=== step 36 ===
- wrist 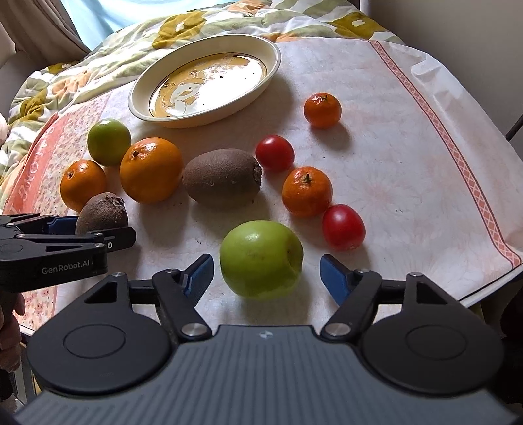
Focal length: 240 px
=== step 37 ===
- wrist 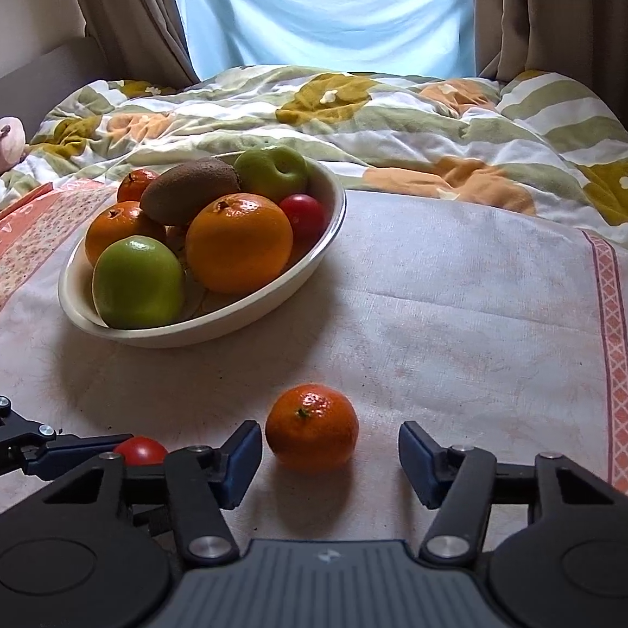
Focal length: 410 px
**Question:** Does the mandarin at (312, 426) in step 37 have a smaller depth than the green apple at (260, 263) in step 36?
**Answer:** No.

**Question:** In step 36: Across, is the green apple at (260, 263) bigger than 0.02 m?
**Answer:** Yes.

